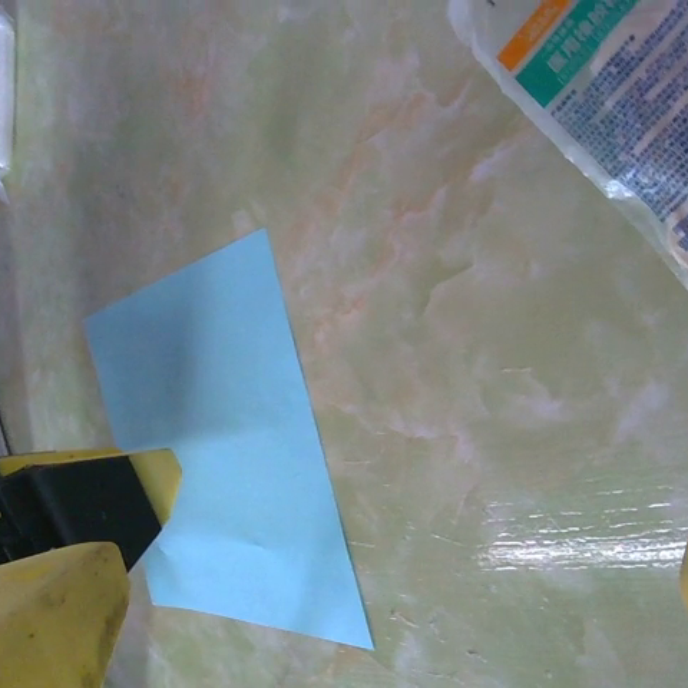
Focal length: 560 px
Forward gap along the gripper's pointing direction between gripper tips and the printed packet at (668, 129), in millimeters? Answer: Estimated 80 millimeters.
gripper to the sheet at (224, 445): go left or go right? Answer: Confirmed: left.
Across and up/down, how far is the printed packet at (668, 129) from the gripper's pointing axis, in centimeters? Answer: It's 6.8 centimeters right and 6.3 centimeters up.
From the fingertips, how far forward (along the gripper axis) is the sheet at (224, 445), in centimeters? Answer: Approx. 17.7 centimeters.
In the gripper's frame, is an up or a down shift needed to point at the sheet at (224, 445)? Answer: It's down.
